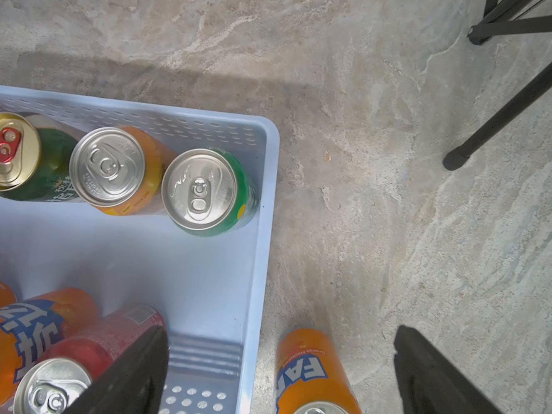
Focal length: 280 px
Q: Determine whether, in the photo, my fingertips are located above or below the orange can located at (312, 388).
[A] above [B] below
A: A
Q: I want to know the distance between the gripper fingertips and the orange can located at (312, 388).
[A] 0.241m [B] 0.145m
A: B
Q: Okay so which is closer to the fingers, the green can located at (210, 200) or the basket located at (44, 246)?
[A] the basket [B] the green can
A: B
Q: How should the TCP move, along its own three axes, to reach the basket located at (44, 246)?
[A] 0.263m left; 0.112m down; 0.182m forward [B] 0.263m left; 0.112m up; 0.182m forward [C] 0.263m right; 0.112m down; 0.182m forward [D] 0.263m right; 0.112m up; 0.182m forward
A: A
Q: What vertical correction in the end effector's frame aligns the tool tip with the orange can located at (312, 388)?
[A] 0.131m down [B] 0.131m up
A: A
